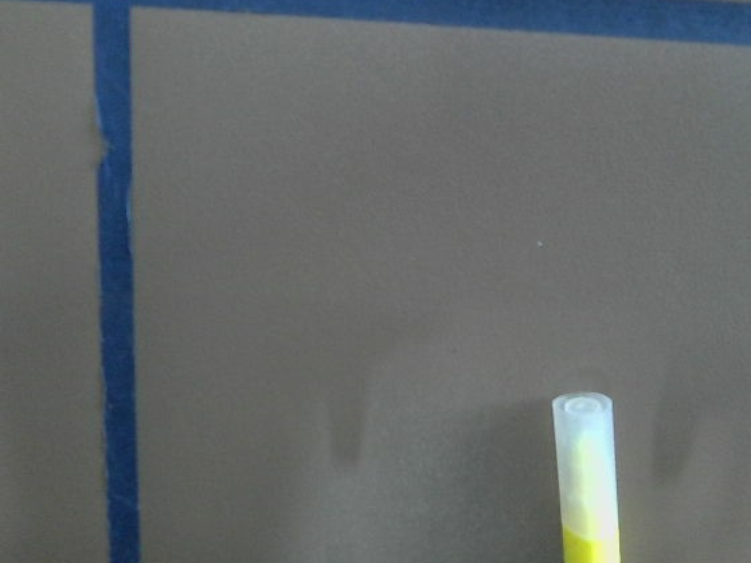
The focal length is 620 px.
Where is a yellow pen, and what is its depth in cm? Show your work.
Location: (581, 414)
Edges: (561, 489), (616, 486)
Size in the image = sqrt((616 - 561)**2 + (489 - 486)**2) = 55 px
Actual size ~ 1.5 cm
Depth = focal length * actual size / size in the image = 620 * 1.5 / 55 = 16.9 cm
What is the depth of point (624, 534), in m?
0.183
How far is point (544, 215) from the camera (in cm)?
16.6
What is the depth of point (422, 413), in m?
0.179
